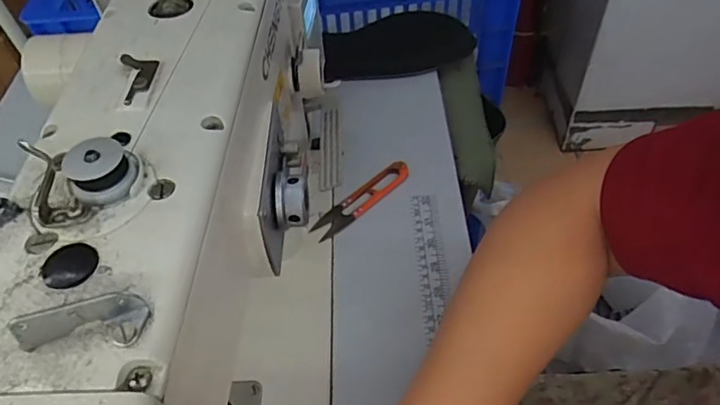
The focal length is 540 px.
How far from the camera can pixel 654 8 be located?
1.132 meters

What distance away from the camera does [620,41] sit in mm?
1227

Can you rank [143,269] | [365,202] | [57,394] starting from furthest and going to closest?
[365,202], [143,269], [57,394]

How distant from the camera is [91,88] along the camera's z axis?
0.284 metres

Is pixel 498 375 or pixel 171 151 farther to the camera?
pixel 498 375

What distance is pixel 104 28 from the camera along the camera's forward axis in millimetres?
329

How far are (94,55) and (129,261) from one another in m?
0.155

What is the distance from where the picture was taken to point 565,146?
161.8 centimetres

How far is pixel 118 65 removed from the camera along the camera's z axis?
0.293 meters

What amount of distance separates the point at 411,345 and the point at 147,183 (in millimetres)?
262

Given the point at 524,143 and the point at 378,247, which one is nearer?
the point at 378,247

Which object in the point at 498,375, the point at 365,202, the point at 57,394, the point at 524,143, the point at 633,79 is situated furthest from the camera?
the point at 524,143

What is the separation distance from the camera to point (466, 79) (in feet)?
2.228

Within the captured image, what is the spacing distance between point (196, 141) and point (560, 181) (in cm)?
23.0

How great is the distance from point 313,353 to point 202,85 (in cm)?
23.7

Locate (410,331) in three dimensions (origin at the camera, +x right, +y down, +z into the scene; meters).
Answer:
(0.041, 0.105, 0.436)

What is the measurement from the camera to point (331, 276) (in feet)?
1.541

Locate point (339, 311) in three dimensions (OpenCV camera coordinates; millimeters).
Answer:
(-17, 91, 447)

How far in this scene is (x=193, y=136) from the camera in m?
0.260

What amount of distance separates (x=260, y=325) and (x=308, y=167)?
180 mm

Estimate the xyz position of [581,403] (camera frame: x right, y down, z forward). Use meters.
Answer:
(0.225, 0.205, 0.545)

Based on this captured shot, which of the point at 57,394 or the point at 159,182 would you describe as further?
the point at 159,182

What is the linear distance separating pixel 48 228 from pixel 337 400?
0.845 feet
